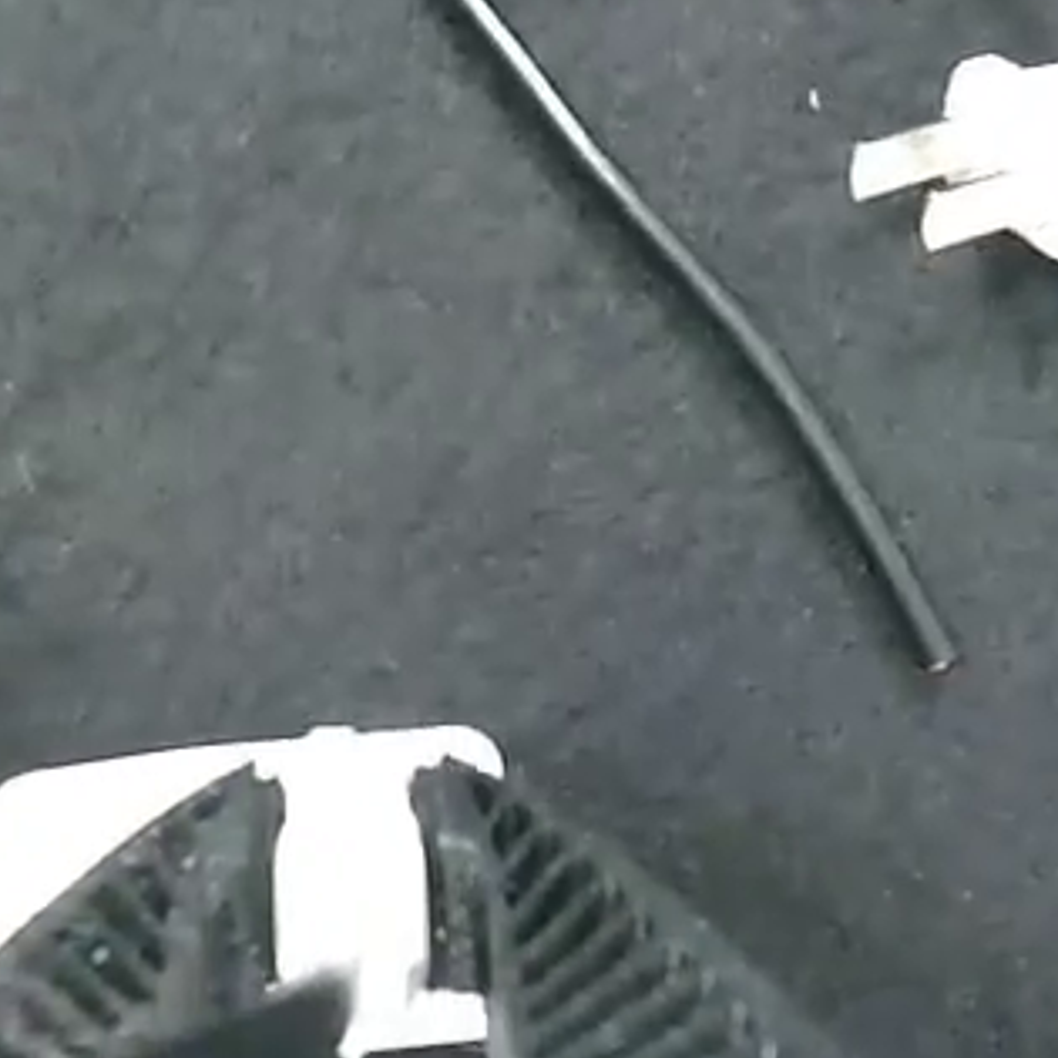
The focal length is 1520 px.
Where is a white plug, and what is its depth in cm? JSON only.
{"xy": [1039, 152], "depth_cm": 15.0}
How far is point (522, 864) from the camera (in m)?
0.117
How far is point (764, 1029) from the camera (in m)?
0.096
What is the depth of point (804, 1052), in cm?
9.4
